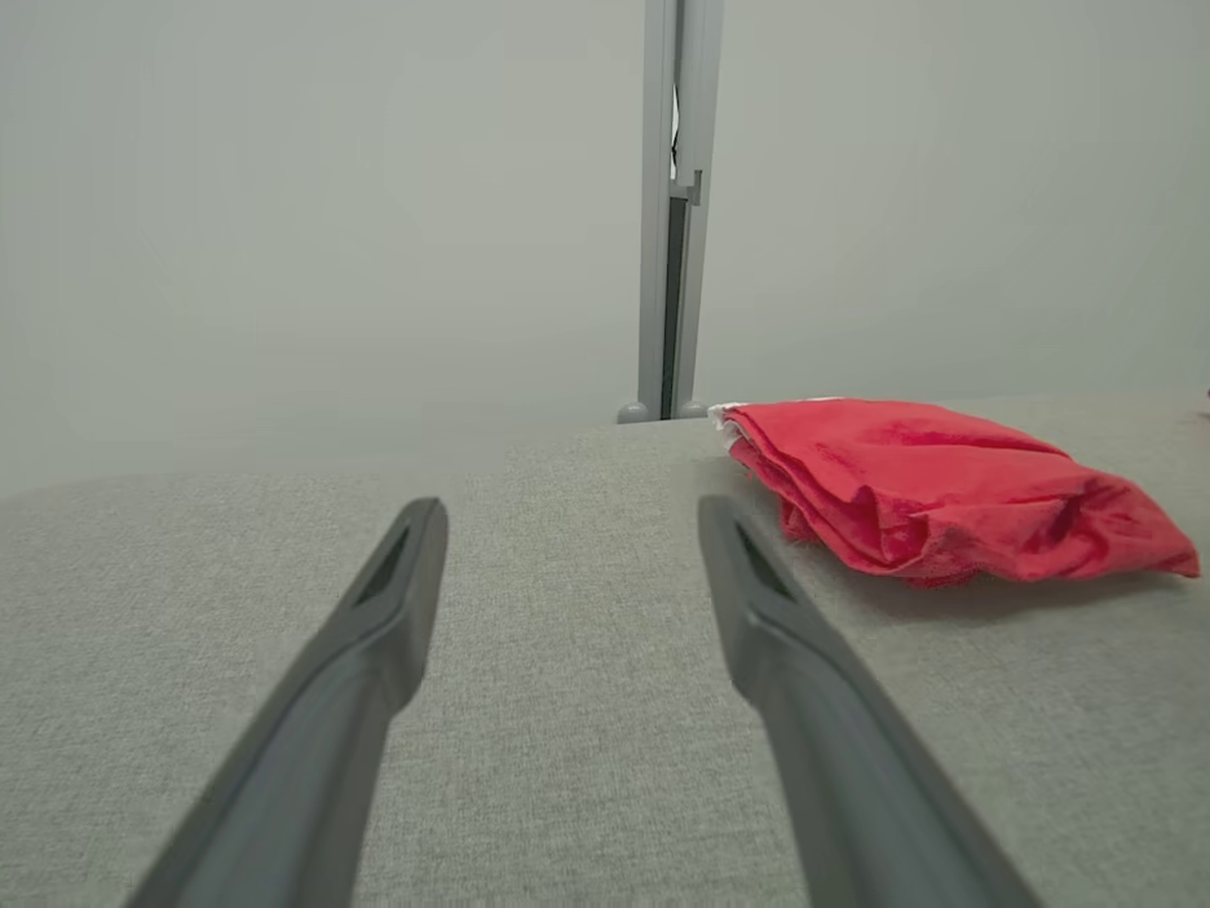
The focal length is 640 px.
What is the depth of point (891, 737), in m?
0.063
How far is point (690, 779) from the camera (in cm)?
20.2
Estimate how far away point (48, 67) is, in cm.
54.6
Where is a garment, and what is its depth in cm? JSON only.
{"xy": [950, 489], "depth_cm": 25.5}
